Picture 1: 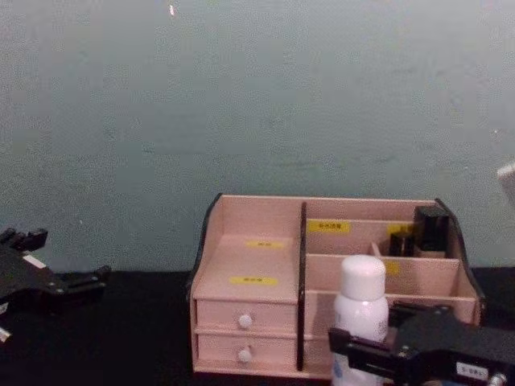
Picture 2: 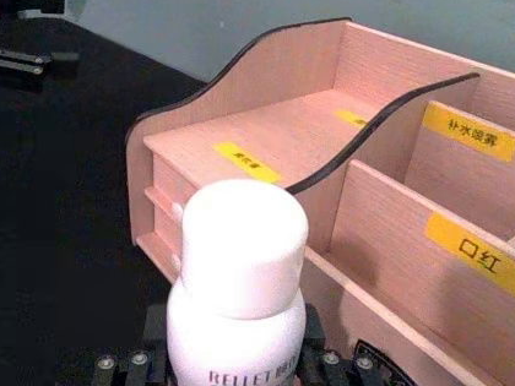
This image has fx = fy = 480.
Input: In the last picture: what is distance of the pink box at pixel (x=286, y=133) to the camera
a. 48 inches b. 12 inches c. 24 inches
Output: b
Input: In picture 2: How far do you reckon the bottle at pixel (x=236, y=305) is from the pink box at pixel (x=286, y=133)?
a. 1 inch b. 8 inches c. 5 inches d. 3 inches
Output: b
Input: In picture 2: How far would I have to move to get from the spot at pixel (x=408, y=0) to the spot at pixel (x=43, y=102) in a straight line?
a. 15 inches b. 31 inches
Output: a
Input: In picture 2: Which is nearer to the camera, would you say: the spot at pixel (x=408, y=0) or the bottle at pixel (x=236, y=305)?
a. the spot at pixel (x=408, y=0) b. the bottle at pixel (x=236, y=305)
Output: b
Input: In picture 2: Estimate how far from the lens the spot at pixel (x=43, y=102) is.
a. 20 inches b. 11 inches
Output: a
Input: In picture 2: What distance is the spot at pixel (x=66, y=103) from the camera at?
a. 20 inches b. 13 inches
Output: a
